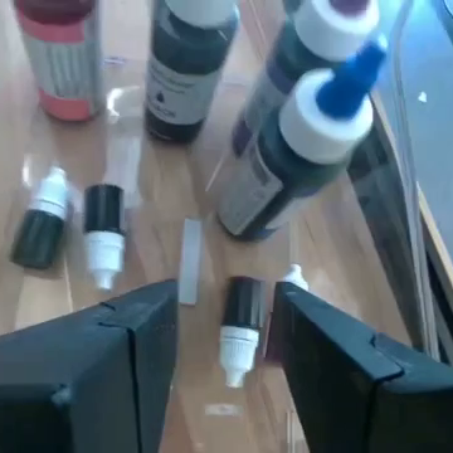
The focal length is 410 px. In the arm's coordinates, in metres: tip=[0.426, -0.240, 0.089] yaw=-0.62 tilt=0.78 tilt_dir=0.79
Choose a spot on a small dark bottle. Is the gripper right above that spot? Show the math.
Small dark bottle: at (238, 318)
Going straight down, the gripper lands at: (185, 342)
Offset right in the image: about 0.022 m
Offset up in the image: about 0.008 m
Image right, in the arm's axes = (cos(yaw), sin(yaw)) = (cos(-0.62), sin(-0.62)) = (0.814, -0.581)
Image up, in the arm's axes = (-sin(yaw), cos(yaw)) = (0.581, 0.814)
Move = offset right * image right + offset up * image up = 0.022 * (0.814, -0.581) + 0.008 * (0.581, 0.814) = (0.023, -0.006) m
New position = tip + move = (0.426, -0.240) + (0.023, -0.006) = (0.449, -0.246) m
Distance to move = sqrt(0.023^2 + (-0.006)^2) = 0.024 m
Lined up (within 0.02 m)? 0.024 >= 0.02, so no
